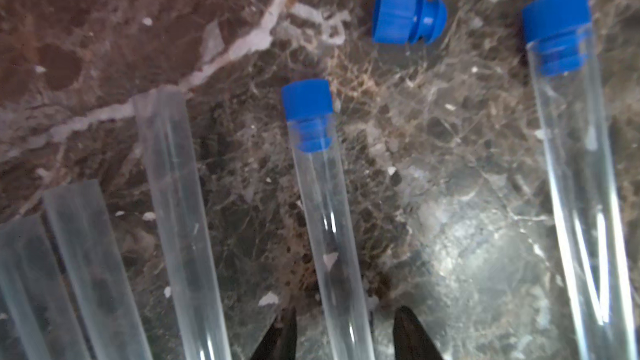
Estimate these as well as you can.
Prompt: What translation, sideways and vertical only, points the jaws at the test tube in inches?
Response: left by 0.1 inches, then up by 0.6 inches

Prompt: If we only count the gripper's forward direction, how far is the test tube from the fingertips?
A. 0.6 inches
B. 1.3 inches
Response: A. 0.6 inches

